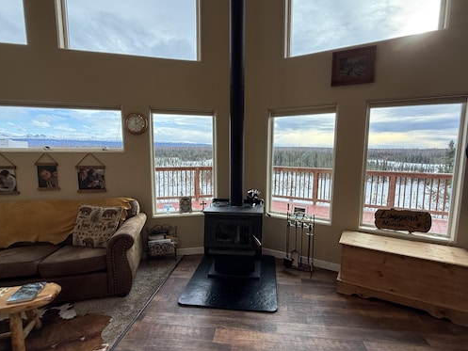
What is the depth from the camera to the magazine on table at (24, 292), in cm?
166.9
